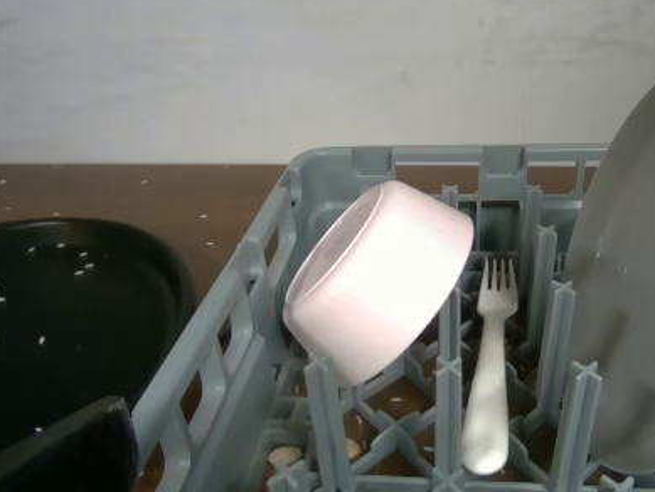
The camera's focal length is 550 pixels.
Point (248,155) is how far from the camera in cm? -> Close to 67 cm.
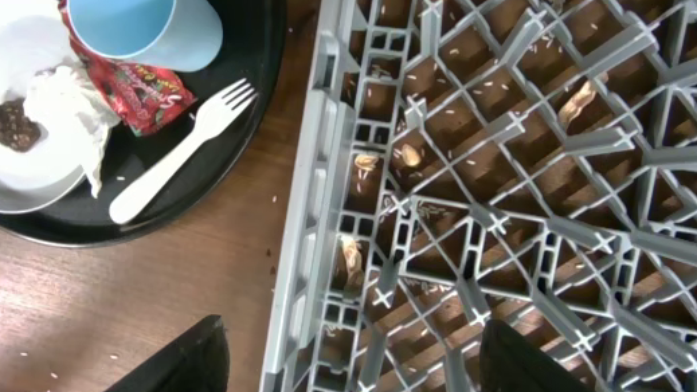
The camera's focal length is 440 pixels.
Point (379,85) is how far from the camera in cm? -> Close to 32 cm.
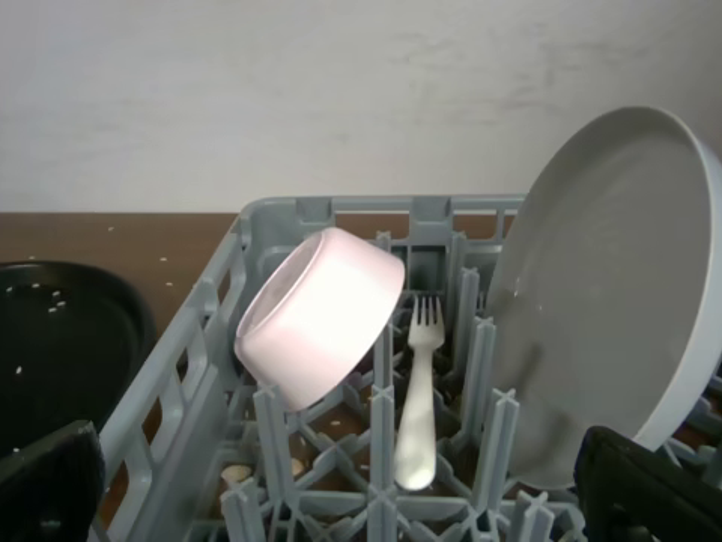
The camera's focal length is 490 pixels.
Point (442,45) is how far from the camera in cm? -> Close to 53 cm.
